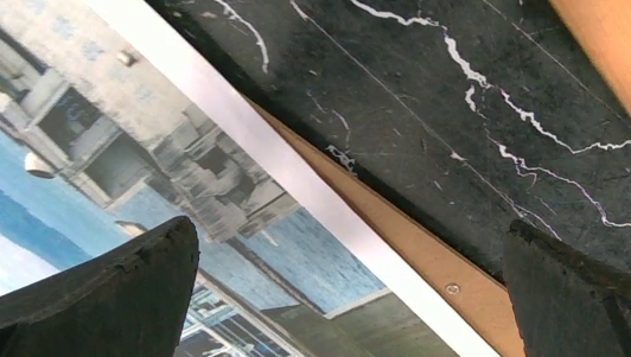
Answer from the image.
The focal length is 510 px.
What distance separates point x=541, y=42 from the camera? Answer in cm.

12.7

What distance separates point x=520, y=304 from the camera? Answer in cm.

13.1

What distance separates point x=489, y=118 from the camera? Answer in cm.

14.4

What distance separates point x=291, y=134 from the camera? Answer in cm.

16.0

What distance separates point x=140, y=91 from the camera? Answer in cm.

16.2

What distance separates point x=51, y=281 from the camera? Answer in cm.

10.1

